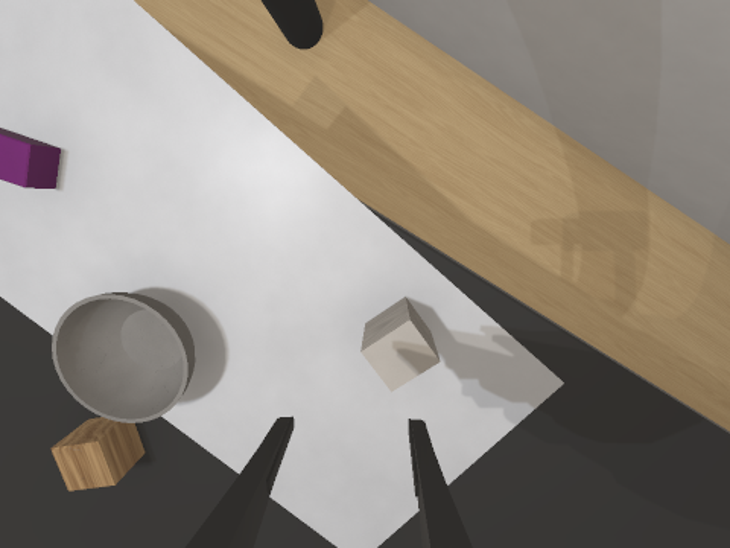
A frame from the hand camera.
**Question:** Estimate the true distance between the bowl at 123,355 and the cube at 98,454. (Unit: m) Answer in JSON.
**Answer:** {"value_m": 0.072}

**Question:** Who is nearer to the camera, the cube at 98,454 or the block at 399,344? Answer in JSON.
**Answer:** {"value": "block"}

**Question:** Am I right that the bowl at 123,355 is closer to the camera than pixel 700,6, or not? Answer in JSON.
**Answer:** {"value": true}

**Question:** Can you tell how far pixel 81,509 is from the camera in m? Answer in JSON.
**Answer:** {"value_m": 0.332}

